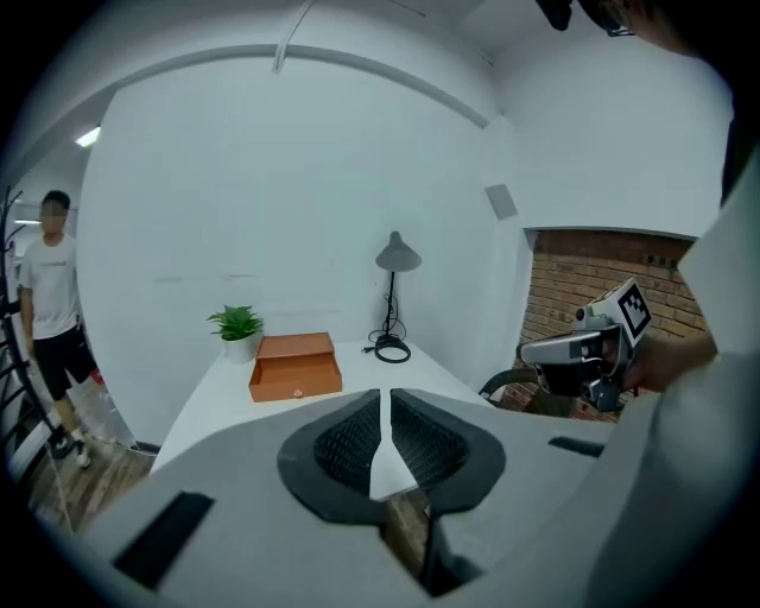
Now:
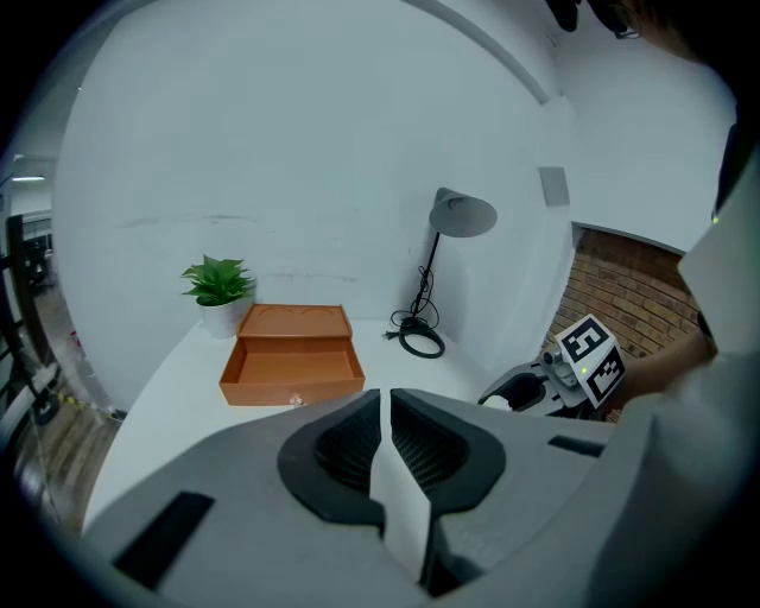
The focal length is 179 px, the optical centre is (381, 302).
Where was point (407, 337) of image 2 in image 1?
[381, 350]
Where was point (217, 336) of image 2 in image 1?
[238, 362]
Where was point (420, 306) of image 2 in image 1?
[391, 325]
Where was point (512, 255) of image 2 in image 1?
[470, 269]
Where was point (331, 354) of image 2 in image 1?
[322, 366]
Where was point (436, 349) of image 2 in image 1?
[403, 355]
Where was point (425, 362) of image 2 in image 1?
[395, 366]
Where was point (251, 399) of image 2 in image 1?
[269, 397]
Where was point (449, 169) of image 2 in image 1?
[398, 214]
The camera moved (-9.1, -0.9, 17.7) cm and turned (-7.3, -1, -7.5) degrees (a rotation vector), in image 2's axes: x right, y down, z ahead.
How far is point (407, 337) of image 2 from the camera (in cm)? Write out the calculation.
Same point in image 1: (381, 350)
Lens distortion: small
Without the rotation = (381, 350) rotated by (7.3, 1, 7.5) degrees = (379, 326)
Disparity in x = 379 − 407 = -28 px
Pixels from centre = 379 − 381 = -2 px
Depth = (focal length × move right − pixels from centre × move ahead) ÷ disparity = (179 × (-9.1) − (-2) × 17.7) ÷ (-28) = (-1628.9 − (-35.4)) ÷ (-28) = -1593.5 ÷ (-28) = 56.9 cm
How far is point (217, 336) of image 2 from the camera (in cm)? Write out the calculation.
Same point in image 1: (238, 362)
Lens distortion: too large to triangulate
Estimated depth ≈ 35.4 cm
